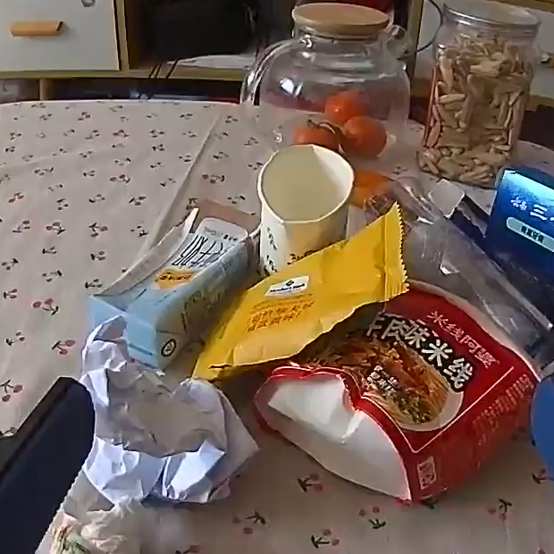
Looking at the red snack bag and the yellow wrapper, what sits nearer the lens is the red snack bag.
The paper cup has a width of 4.5 cm.
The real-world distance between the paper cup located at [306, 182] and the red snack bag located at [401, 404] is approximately 14.5 cm.
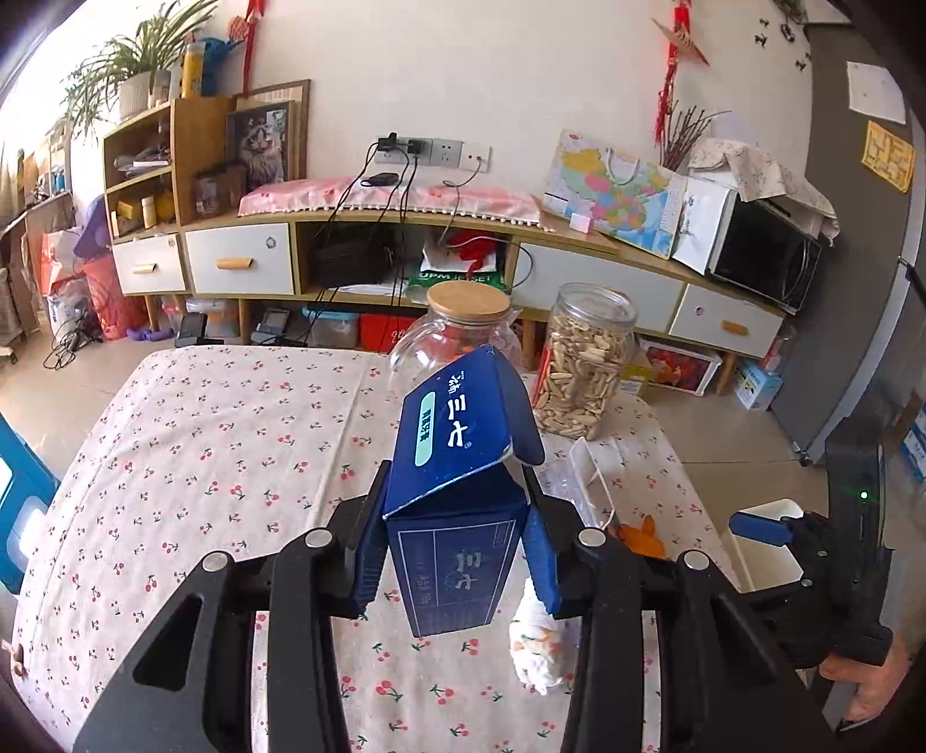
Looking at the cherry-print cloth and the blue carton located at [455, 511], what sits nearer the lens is the blue carton.
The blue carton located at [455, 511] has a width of 3.8 cm.
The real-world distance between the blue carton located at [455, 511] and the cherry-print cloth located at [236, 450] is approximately 31.7 cm.
